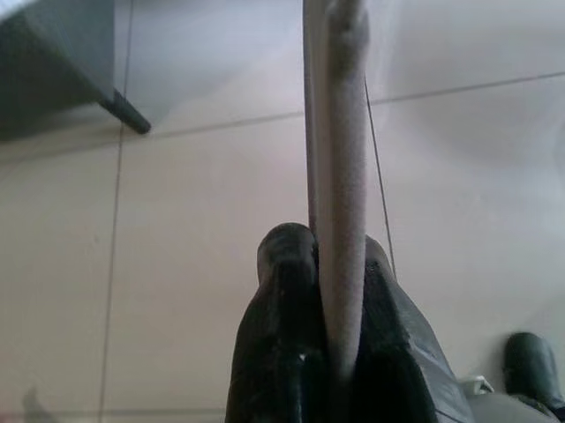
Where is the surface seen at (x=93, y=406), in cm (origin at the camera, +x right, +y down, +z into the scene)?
(-35.4, 36.8, 65.6)

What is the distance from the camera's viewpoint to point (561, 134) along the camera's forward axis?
24.64 inches

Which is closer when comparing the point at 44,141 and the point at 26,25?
the point at 26,25

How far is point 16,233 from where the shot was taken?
80.6 cm

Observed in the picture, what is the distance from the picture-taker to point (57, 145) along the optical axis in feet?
2.753

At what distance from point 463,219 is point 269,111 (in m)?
0.430

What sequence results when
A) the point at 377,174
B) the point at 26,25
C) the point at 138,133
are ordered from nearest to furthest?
the point at 26,25
the point at 377,174
the point at 138,133

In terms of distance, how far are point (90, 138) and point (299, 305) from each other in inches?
35.42

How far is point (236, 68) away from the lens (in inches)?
31.13

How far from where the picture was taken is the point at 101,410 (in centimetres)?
65.1

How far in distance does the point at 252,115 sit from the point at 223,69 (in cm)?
14.2

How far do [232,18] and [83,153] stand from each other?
1.542 ft

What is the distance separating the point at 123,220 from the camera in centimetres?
74.1

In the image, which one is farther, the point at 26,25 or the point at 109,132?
the point at 109,132

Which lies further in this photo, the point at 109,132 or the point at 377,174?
the point at 109,132

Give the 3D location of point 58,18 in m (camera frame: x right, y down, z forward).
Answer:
(-0.303, -0.260, 0.477)

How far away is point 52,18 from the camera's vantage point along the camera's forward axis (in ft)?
1.532

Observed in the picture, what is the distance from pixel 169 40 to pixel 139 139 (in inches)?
10.27

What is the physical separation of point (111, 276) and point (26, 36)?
44.0cm

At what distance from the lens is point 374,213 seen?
2.079 ft

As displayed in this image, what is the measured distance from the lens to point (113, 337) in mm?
672

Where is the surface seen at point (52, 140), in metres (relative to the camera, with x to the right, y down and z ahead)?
(-0.554, -0.167, 0.847)

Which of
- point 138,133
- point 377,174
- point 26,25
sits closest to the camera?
point 26,25
